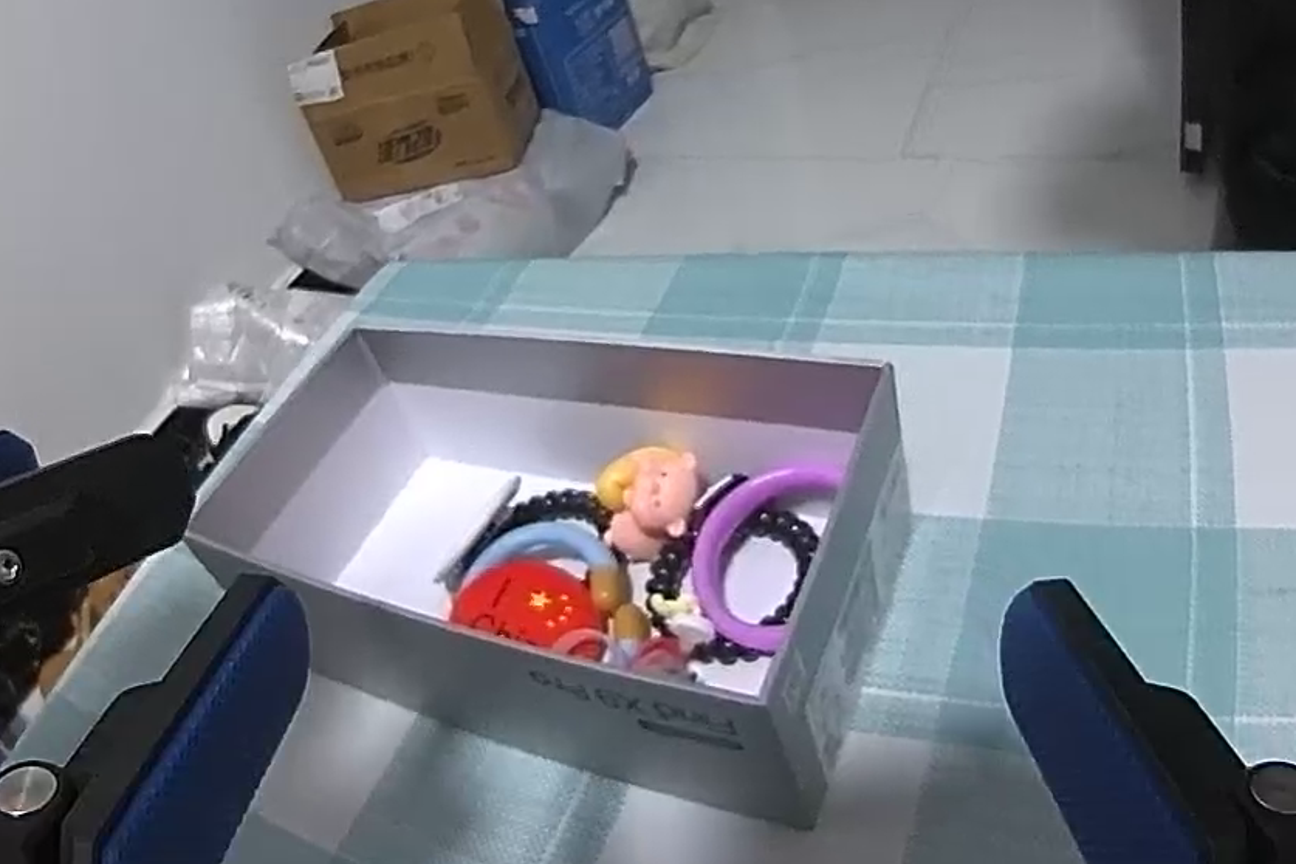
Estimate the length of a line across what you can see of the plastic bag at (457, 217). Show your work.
True size ≈ 45.8 cm
Opposite edges: (312, 270), (630, 156)
Apparent size = √((630 - 312)² + (270 - 156)²) = 338 px
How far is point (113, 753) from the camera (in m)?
0.071
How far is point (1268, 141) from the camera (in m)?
0.422
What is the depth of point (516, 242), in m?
1.154
